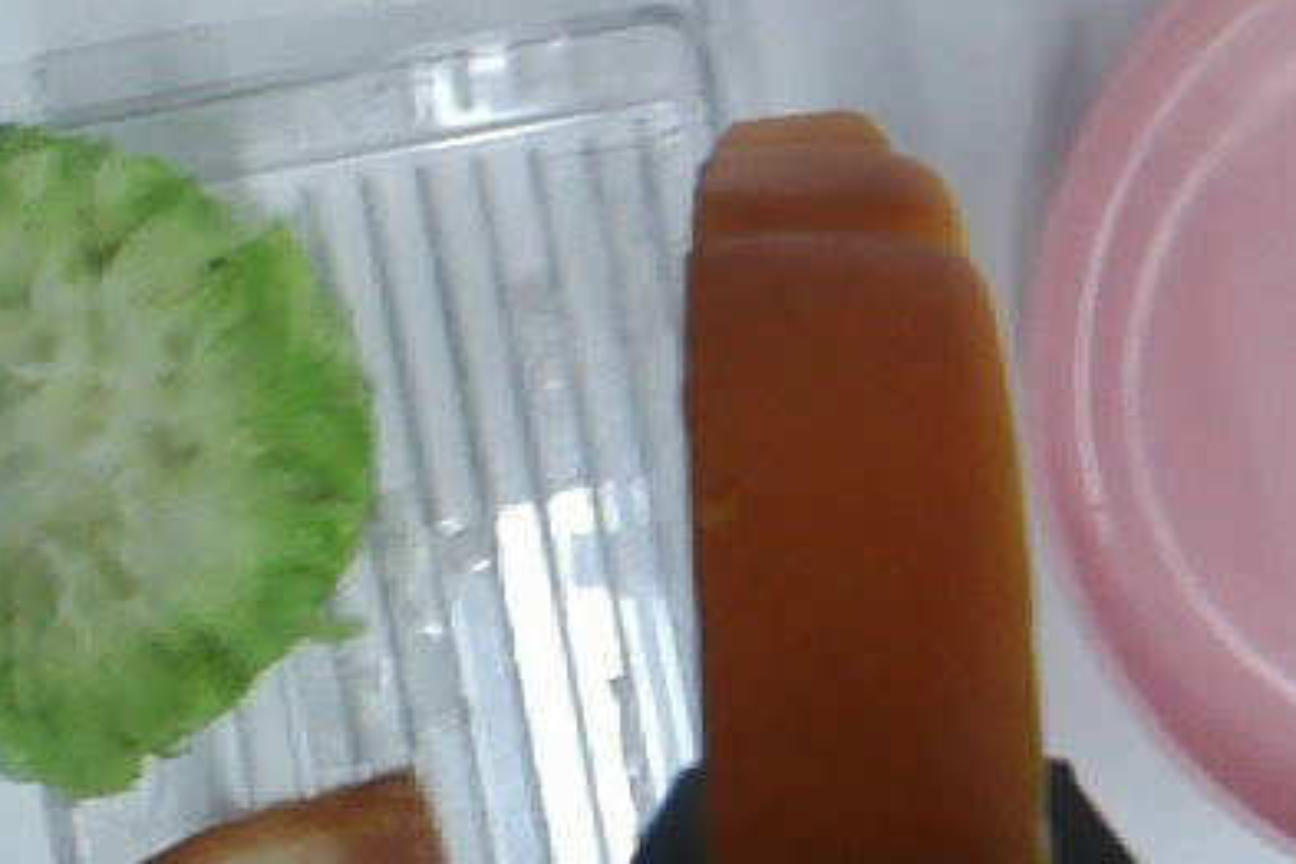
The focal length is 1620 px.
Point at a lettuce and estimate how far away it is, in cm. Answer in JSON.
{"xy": [90, 413], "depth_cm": 29.0}
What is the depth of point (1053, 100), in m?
0.33
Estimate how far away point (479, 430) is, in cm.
32.7
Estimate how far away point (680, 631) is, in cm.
33.1
